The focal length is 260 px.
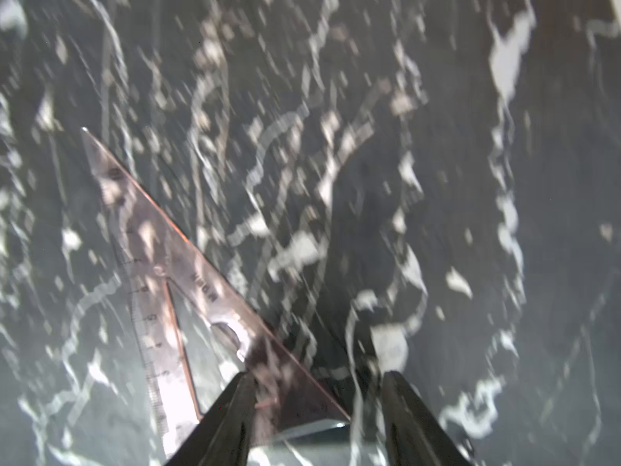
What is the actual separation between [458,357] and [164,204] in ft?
0.411

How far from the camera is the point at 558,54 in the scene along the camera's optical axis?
3.75 inches

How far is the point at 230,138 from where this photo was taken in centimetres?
9.6

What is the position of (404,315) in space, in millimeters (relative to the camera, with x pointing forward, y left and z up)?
(100, -37, -30)

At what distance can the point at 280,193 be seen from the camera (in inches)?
3.84

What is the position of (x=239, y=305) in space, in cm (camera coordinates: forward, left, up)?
(9.9, 2.7, -2.5)

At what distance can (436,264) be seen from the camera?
0.325 ft

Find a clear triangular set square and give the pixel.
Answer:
[151,259]

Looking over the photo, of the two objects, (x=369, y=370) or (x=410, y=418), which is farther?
(x=369, y=370)

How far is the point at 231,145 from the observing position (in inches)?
3.80

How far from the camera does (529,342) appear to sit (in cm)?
10.1

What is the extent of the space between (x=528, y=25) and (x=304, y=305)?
0.129m

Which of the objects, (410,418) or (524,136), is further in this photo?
(524,136)

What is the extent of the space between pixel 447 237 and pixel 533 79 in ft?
0.210

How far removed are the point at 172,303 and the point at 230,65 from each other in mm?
84

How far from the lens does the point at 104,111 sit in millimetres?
96

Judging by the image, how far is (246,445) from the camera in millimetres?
83
